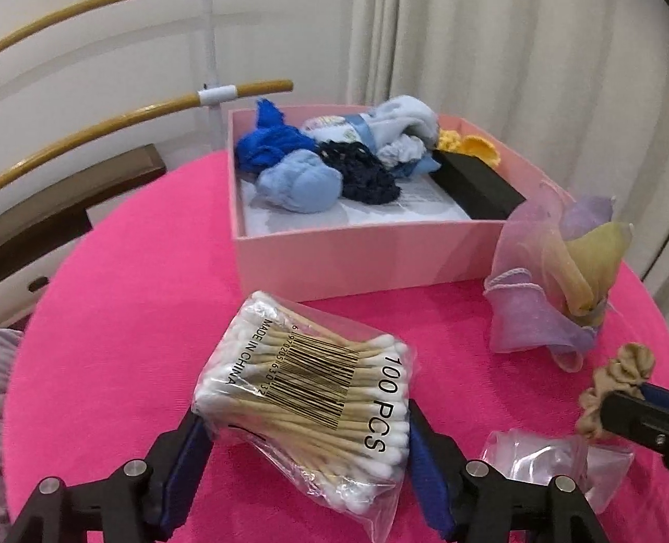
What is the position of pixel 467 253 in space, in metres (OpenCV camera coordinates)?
(0.089, -0.014, 0.208)

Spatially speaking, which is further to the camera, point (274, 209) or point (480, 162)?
point (480, 162)

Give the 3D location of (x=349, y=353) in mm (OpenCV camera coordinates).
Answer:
(6, 31, 123)

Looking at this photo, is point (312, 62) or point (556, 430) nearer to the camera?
point (556, 430)

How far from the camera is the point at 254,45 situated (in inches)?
48.96

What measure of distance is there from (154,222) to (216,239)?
74 millimetres

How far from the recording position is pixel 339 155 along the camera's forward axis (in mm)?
269

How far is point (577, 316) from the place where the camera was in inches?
5.63

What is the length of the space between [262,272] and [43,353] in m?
0.168

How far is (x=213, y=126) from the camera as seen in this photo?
1.111 meters

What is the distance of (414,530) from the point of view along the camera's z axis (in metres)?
0.111

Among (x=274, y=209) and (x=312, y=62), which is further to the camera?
(x=312, y=62)

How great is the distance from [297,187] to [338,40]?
5.549 feet

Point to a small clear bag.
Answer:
(553,457)

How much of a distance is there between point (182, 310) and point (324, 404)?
0.452 ft

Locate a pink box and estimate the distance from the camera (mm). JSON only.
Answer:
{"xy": [355, 254], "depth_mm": 187}

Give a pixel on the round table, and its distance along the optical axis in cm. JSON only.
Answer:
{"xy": [120, 322], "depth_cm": 18.8}

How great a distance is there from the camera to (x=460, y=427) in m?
0.155

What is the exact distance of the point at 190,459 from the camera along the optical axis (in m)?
0.077

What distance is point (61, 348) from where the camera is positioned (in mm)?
162
